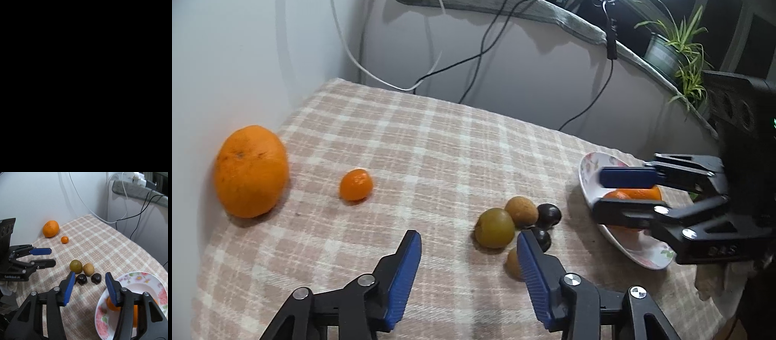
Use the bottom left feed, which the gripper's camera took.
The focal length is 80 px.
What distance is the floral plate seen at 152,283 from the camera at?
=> 12.6 cm
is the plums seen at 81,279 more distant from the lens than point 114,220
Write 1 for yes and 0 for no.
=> 0
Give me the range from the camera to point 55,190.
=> 22.3 cm
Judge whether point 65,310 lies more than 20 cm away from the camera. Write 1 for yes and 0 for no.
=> 0
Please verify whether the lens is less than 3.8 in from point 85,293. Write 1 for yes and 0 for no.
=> 0
